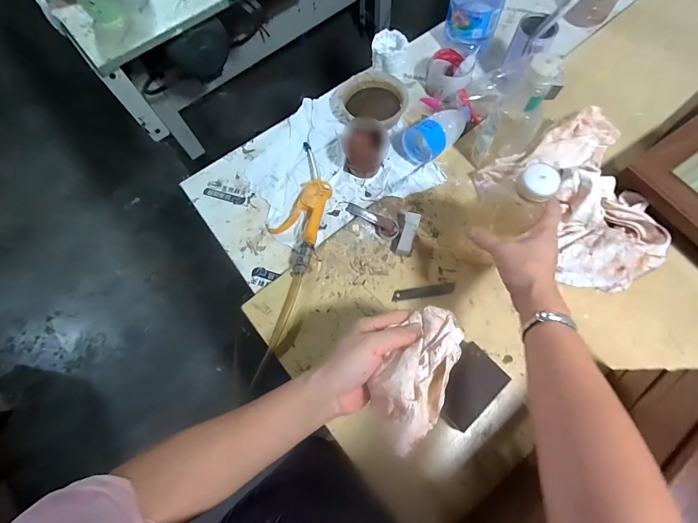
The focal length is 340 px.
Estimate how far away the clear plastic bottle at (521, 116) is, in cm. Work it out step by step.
Edges: (527, 57), (482, 165)
Actual span ≈ 17.5 cm
Apparent span = √((527 - 482)² + (165 - 57)²) = 117 px
Depth = focal length × actual span / apparent span = 340 × 17.5 / 117 = 50.9 cm
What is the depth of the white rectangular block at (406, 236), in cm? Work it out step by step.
Edges: (411, 212), (400, 255)
Actual span ≈ 7.2 cm
Apparent span = √((411 - 400)² + (255 - 212)²) = 44 px
Depth = focal length × actual span / apparent span = 340 × 7.2 / 44 = 55.6 cm
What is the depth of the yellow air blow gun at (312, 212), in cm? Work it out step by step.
Edges: (306, 142), (301, 276)
Actual span ≈ 22.8 cm
Apparent span = √((306 - 301)² + (276 - 142)²) = 134 px
Depth = focal length × actual span / apparent span = 340 × 22.8 / 134 = 57.9 cm
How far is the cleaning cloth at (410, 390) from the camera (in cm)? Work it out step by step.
Edges: (454, 317), (386, 428)
Actual span ≈ 12.8 cm
Apparent span = √((454 - 386)² + (428 - 317)²) = 130 px
Depth = focal length × actual span / apparent span = 340 × 12.8 / 130 = 33.5 cm
